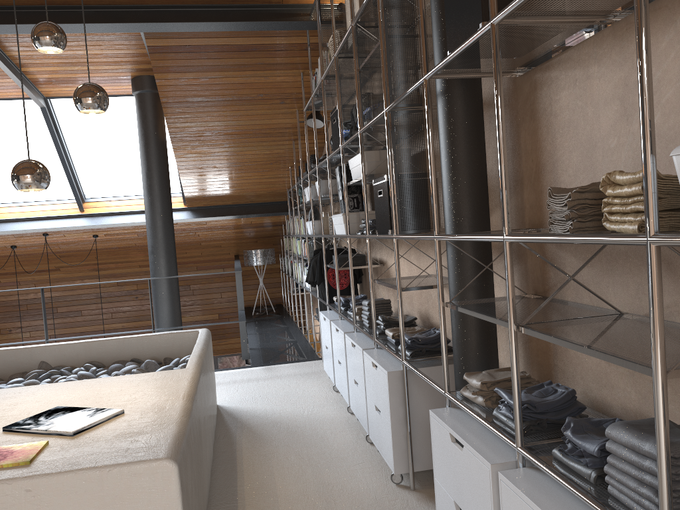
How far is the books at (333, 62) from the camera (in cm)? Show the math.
Endpoints: (331, 52), (330, 75)
True size ~ 16.7 cm
Size in pixels = sqrt((331 - 330)**2 + (75 - 52)**2) = 23 px
Focal length ~ 590 px
Distance from the camera = focal length * true size / size in pixels = 590 * 16.7 / 23 = 428.4 cm
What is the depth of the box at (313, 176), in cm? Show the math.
Endpoints: (302, 178), (327, 174)
True size ~ 26.0 cm
Size in pixels = sqrt((327 - 302)**2 + (178 - 174)**2) = 25 px
Distance from the camera = focal length * true size / size in pixels = 590 * 26.0 / 25 = 613.6 cm
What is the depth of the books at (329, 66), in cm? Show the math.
Endpoints: (328, 50), (326, 79)
True size ~ 22.3 cm
Size in pixels = sqrt((328 - 326)**2 + (79 - 50)**2) = 29 px
Distance from the camera = focal length * true size / size in pixels = 590 * 22.3 / 29 = 453.7 cm
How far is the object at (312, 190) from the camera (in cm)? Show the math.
Endpoints: (311, 181), (314, 201)
True size ~ 21.5 cm
Size in pixels = sqrt((314 - 311)**2 + (201 - 181)**2) = 20 px
Distance from the camera = focal length * true size / size in pixels = 590 * 21.5 / 20 = 634.2 cm
